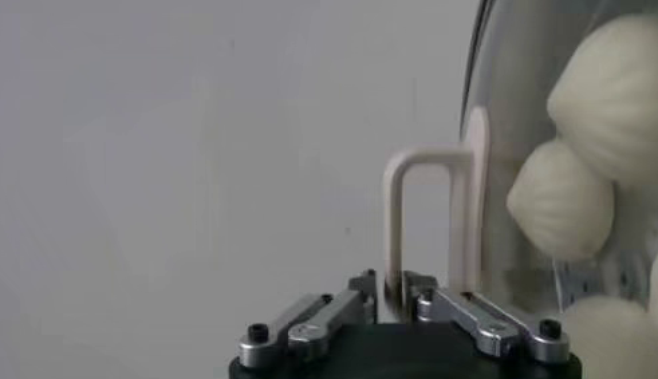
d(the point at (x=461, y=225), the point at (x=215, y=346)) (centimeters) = 45
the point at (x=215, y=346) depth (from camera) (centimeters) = 58
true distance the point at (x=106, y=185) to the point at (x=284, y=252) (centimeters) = 24
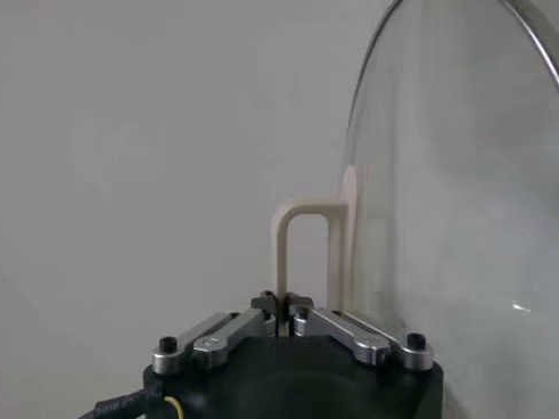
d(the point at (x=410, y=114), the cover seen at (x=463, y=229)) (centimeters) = 18
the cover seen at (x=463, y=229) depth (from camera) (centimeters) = 34
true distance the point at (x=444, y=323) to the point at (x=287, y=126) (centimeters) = 34
